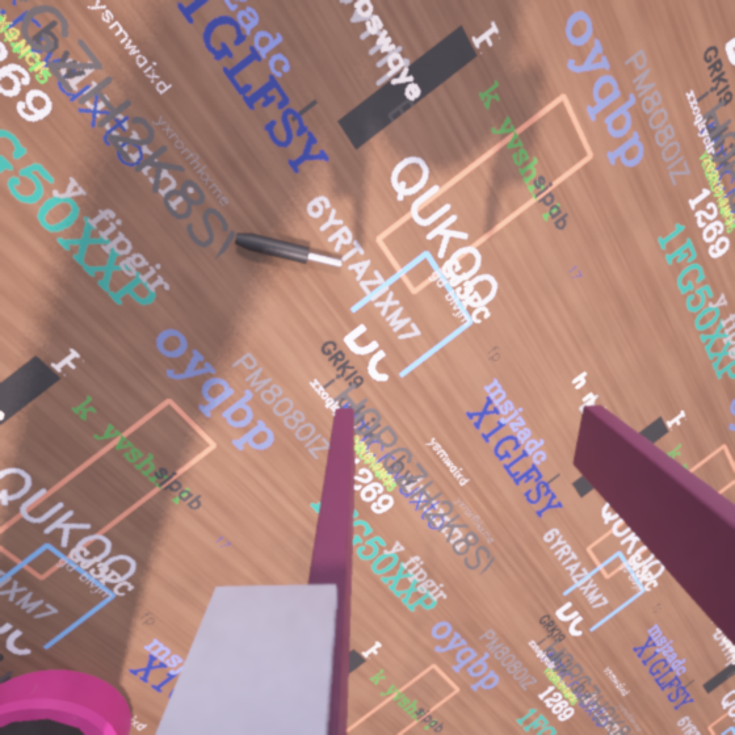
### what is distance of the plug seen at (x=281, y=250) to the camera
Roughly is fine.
~20 cm

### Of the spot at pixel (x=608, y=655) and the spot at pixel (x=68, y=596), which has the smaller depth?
The spot at pixel (x=68, y=596)

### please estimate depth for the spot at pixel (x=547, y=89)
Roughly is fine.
~21 cm

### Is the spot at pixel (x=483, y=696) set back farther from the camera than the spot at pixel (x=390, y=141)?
Yes

